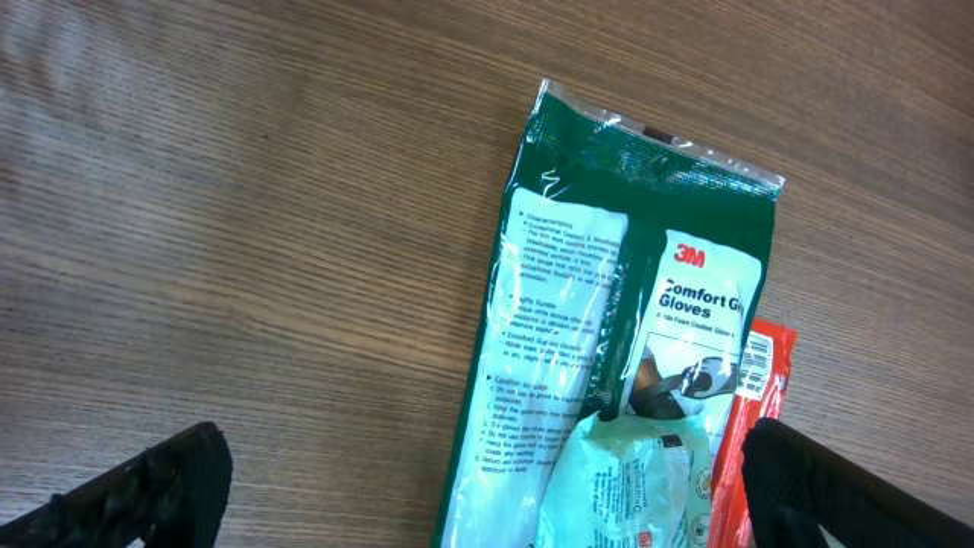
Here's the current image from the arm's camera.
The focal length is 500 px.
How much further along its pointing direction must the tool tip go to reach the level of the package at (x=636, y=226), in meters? roughly 0.129 meters
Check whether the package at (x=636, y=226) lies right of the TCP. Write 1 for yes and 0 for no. 1
